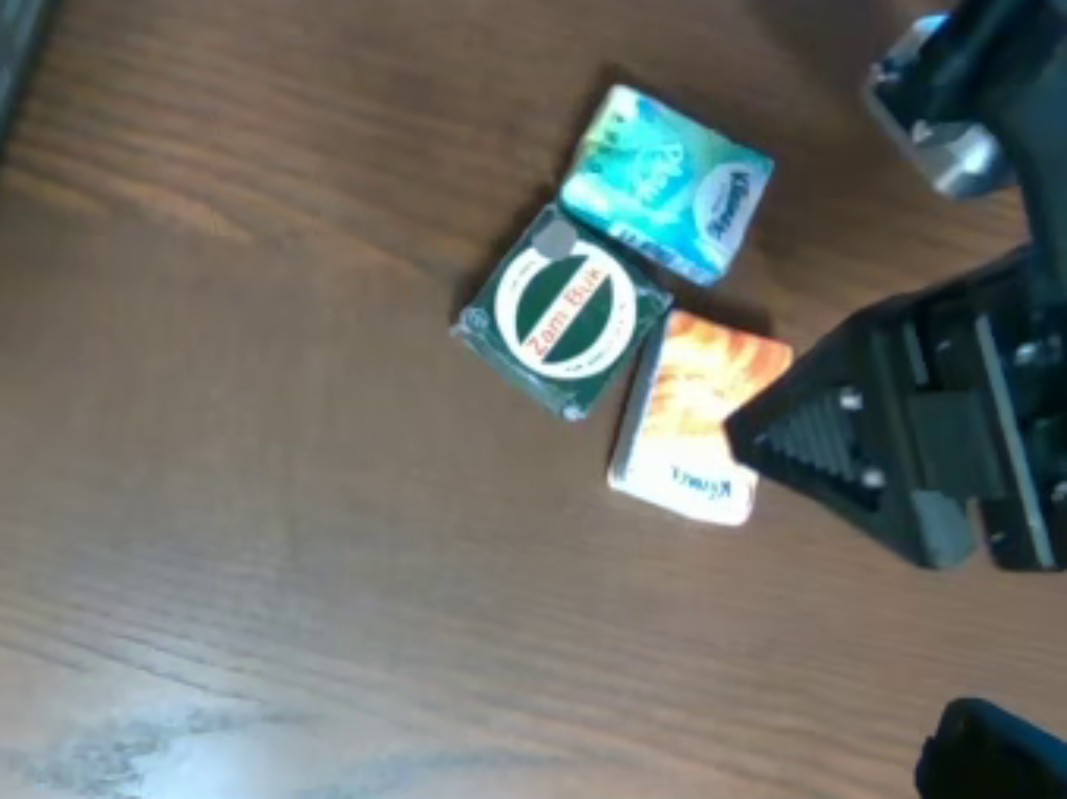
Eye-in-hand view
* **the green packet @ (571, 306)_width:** 6.2 centimeters.
